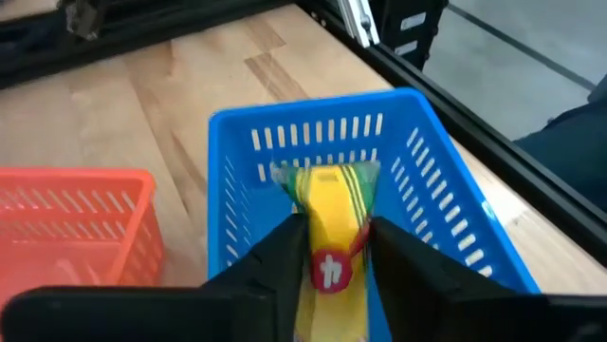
(1) In the frame, is the blue basket @ (446, 228) left or right of the gripper jaws?
Solution: right
(2) How should the yellow packet @ (331, 205) be displaced, using the camera's left/right, up/down and forward/back directions, so that it sits where the blue basket @ (446, 228) is? Measure in cm. Use signs: + is right and up and forward.
Solution: (+5.8, -1.6, +4.9)
